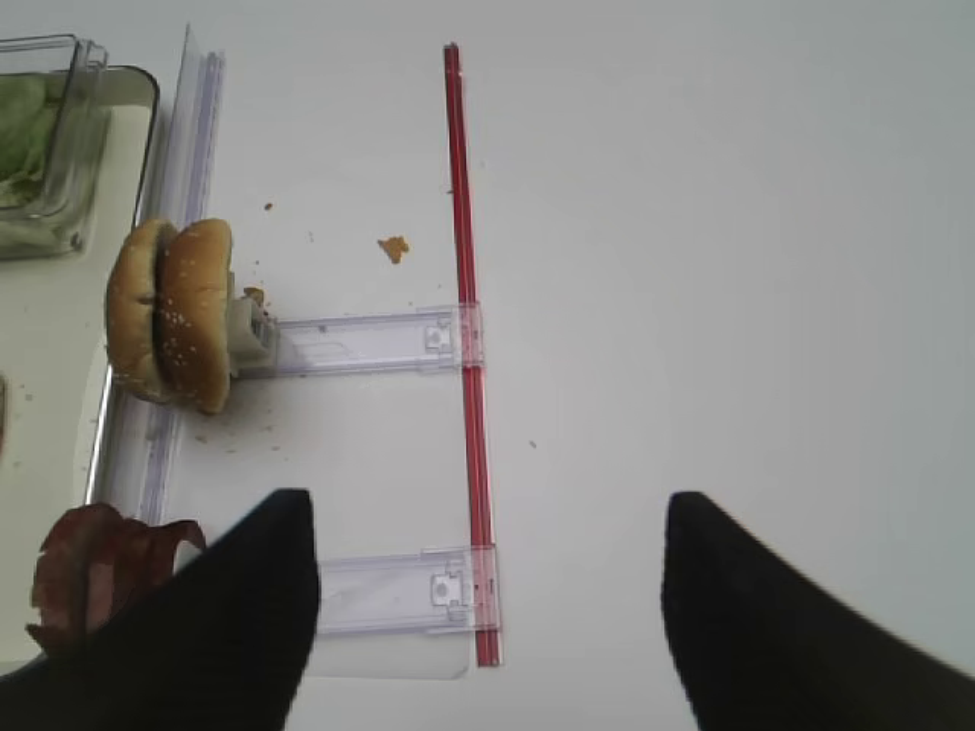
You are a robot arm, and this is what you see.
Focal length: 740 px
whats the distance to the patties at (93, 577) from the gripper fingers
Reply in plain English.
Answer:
Roughly 24.3 cm.
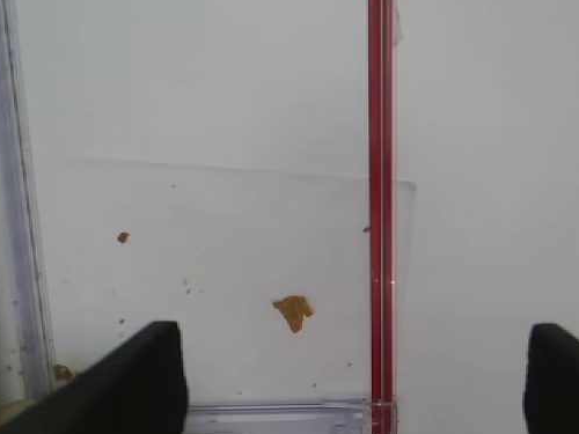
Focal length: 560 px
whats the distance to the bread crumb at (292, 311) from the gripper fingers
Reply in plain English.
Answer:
Roughly 15.3 cm.
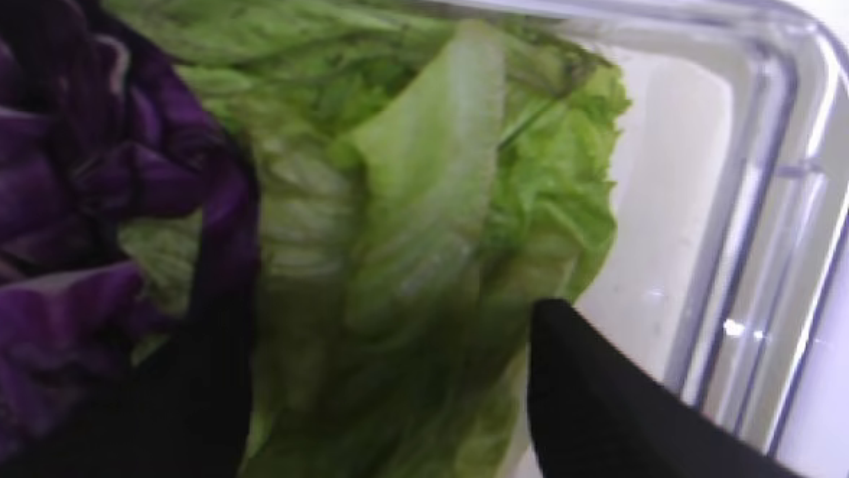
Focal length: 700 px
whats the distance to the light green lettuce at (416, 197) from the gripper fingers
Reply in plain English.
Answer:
Roughly 2.9 cm.
